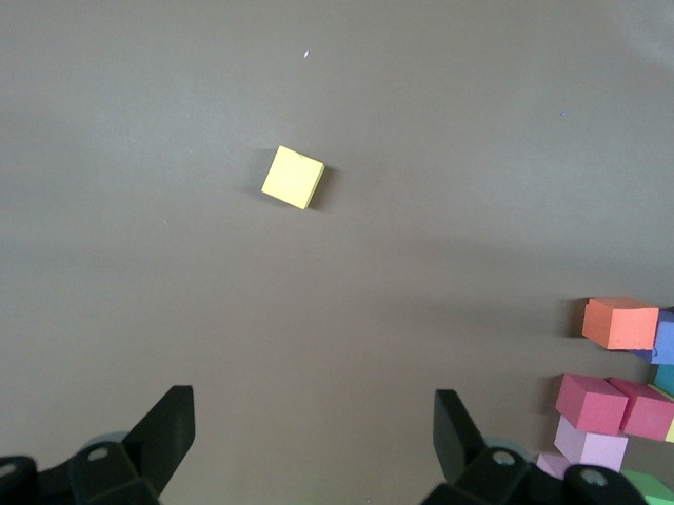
**Starting at the green block at (649, 486) in the picture, would you move down or up to reach the pink block at (591, 404)?**
Up

**If the robot picked up the yellow block at (293, 178), would it need to carry it left or right to reach the purple block at (583, 447)?**
Right

**Is the yellow block at (293, 178) less than 8 cm in width? Yes or no?**
Yes

**what move in the camera's directions, left/right, up/down and forward/back, gets the green block at (649, 486) to where the orange block at (618, 321) is?**
Left: 10.1 cm / up: 26.7 cm / back: 8.2 cm

**Moving the yellow block at (293, 178) horizontally to reach the pink block at (591, 404): right or left?**
Right

**Please state whether the purple block at (583, 447) is down or up from the yellow block at (293, 178) in the image frame.**
Down

